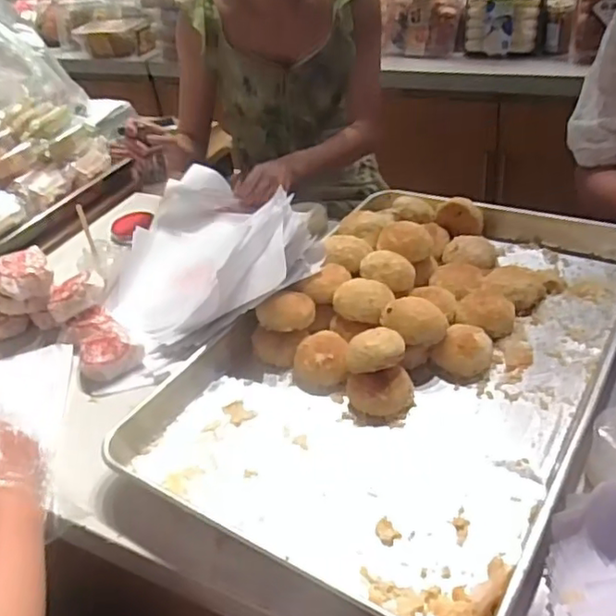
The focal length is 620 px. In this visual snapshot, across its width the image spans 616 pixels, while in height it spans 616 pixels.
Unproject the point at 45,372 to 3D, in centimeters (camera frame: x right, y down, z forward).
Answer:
(-31.9, 7.8, 75.9)

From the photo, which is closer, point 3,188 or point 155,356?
point 155,356

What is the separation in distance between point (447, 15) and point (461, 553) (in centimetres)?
145.7

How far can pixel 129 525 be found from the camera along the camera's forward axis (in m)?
0.59

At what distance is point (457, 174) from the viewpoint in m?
1.75

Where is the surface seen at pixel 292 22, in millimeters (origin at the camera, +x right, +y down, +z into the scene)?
(-26, -490, 1074)

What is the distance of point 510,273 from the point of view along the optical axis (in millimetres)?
776

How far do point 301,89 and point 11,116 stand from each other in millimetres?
534

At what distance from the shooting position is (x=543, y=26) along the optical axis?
153.8 centimetres

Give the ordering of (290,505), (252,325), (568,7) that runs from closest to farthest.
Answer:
(290,505), (252,325), (568,7)

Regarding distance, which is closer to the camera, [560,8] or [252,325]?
[252,325]

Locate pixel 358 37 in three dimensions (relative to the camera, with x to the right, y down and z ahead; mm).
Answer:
(88, -474, 1094)

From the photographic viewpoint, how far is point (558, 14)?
1509 millimetres

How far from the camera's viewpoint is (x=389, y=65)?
1.73 metres

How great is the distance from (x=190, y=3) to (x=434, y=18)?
78.0 cm

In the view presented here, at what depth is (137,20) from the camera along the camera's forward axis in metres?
2.07

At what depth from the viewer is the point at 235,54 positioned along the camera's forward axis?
1113 mm

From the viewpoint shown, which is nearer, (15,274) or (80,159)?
(15,274)

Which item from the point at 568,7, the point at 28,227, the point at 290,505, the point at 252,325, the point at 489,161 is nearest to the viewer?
the point at 290,505

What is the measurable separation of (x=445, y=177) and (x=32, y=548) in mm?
1496

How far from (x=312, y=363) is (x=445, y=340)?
0.15 meters

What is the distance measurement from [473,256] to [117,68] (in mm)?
1667

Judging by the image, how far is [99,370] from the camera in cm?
73.7
